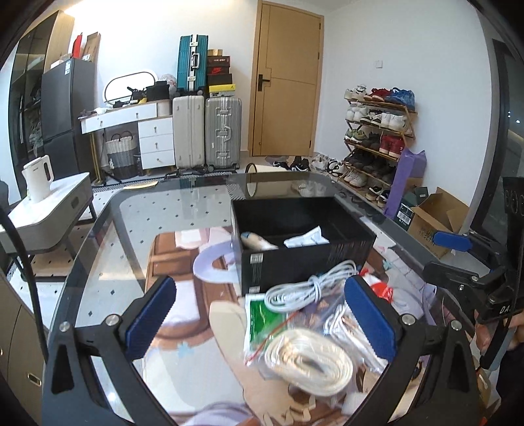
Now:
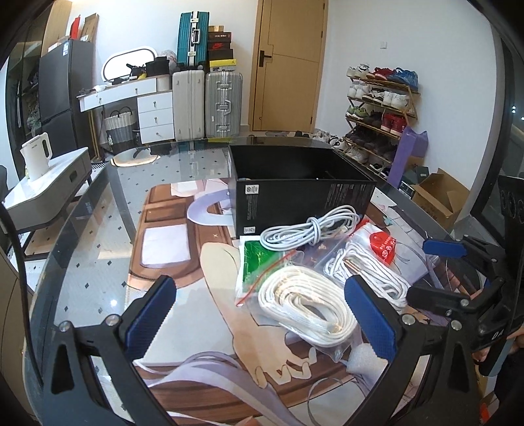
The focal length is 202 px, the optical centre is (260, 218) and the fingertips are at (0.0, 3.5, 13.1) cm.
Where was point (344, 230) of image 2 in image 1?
[344, 284]
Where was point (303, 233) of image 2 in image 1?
[305, 294]
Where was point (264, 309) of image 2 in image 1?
[270, 368]
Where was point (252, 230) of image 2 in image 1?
[256, 289]
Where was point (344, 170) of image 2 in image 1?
[344, 219]
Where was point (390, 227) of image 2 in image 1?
[389, 271]
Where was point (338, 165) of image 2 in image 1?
[339, 214]
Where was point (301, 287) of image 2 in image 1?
[303, 348]
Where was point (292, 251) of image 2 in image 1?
[294, 312]
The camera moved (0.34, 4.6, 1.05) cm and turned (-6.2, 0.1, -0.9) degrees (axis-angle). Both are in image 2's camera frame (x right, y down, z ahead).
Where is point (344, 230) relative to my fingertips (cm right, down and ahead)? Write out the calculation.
In image 1: (344, 284)
Lens distortion: too large to triangulate
Estimated depth ≈ 22.9 cm
Right of the camera ≈ 10.1 cm
Down from the camera ≈ 1.6 cm
From the fingertips = (right, down, depth) − fingertips = (10.1, 1.6, 22.9) − (0.0, 3.5, 13.1) = (10.1, -1.9, 9.8) cm
If I closed now, would that point be between the fingertips? no
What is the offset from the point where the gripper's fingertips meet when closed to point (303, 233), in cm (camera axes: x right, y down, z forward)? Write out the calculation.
In image 1: (305, 294)
Lens distortion: too large to triangulate
Estimated depth ≈ 20.3 cm
Right of the camera = (x − centre x) × depth ÷ focal length = (303 − 260) × 20.3 ÷ 202 = 4.3 cm
Down from the camera = (y − centre y) × depth ÷ focal length = (233 − 218) × 20.3 ÷ 202 = 1.5 cm
From the fingertips = (right, down, depth) − fingertips = (4.3, 1.5, 20.3) − (0.0, 3.5, 13.1) = (4.3, -2.0, 7.2) cm
If I closed now, would that point be between the fingertips? no
